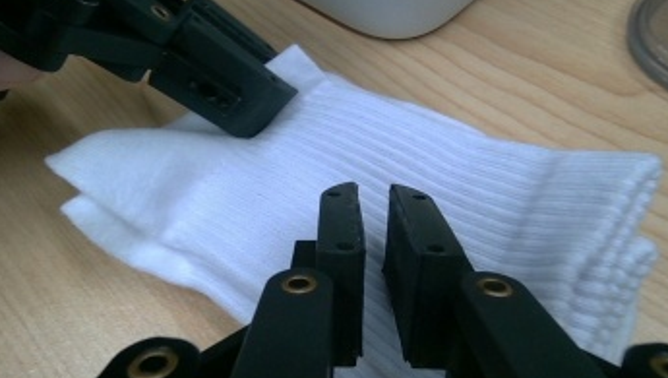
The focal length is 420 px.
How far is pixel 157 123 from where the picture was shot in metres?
0.161

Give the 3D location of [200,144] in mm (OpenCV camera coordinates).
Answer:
(-46, -15, 147)

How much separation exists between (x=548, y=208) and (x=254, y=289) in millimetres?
85

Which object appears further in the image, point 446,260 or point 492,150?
point 492,150

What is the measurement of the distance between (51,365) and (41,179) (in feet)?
0.220

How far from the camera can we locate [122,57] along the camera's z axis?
4.55 inches

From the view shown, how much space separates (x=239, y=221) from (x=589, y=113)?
129mm

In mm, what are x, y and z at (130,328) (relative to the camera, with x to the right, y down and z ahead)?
(-58, 40, 119)

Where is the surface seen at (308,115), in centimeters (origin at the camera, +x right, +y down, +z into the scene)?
(-0.9, -2.7, 15.5)

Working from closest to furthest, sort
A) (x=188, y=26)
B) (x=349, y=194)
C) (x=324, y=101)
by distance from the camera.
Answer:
(x=349, y=194), (x=188, y=26), (x=324, y=101)

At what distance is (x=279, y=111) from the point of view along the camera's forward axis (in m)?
0.151

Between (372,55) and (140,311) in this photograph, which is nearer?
(140,311)

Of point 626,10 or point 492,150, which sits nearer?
point 492,150

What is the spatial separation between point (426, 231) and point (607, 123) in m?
0.109

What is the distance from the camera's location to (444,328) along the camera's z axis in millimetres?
76

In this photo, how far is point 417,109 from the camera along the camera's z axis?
0.500 feet

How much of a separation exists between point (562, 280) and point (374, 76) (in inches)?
4.00

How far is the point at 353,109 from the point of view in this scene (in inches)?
6.06

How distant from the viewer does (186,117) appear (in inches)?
6.32

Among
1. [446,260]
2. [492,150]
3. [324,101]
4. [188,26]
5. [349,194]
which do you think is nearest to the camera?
[446,260]

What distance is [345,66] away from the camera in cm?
17.1

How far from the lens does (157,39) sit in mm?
115

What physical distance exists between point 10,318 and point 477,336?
132mm
